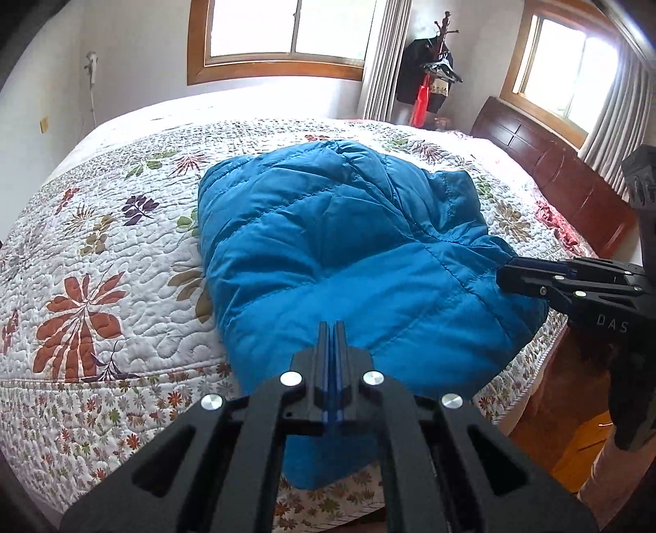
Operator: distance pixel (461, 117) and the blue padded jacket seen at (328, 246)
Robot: 284.0 centimeters
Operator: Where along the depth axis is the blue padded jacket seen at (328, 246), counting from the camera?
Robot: 17.9 centimeters
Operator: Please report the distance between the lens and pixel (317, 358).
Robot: 9.4 centimeters
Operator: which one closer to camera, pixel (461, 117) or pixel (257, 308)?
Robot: Pixel (257, 308)
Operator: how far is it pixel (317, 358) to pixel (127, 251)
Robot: 29.8 centimeters
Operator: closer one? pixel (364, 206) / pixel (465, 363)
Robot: Pixel (465, 363)
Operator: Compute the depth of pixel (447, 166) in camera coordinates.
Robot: 56.4 centimeters
